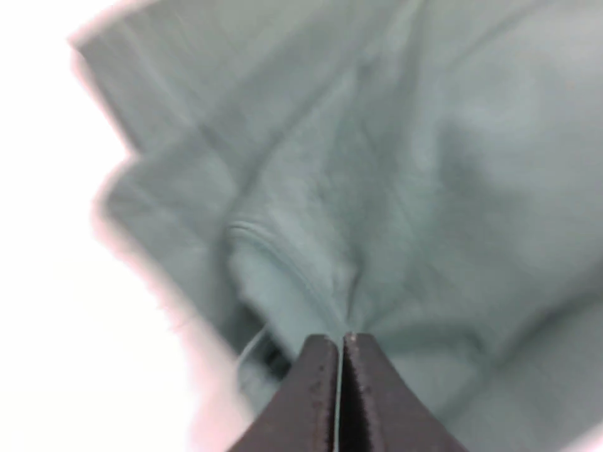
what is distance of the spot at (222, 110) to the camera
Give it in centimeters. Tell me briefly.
Measured from the camera, the spot at (222, 110) is 25.2 cm away.
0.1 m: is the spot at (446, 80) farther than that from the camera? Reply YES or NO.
YES
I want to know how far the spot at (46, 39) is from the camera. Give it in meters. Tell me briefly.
In camera coordinates, the spot at (46, 39) has a depth of 0.275 m.
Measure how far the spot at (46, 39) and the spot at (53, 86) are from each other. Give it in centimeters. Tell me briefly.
From the spot at (46, 39) to the spot at (53, 86) it is 2.3 cm.
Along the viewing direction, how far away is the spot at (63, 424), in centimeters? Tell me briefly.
Looking through the camera, the spot at (63, 424) is about 26.5 cm away.
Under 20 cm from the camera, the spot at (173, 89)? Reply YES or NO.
NO
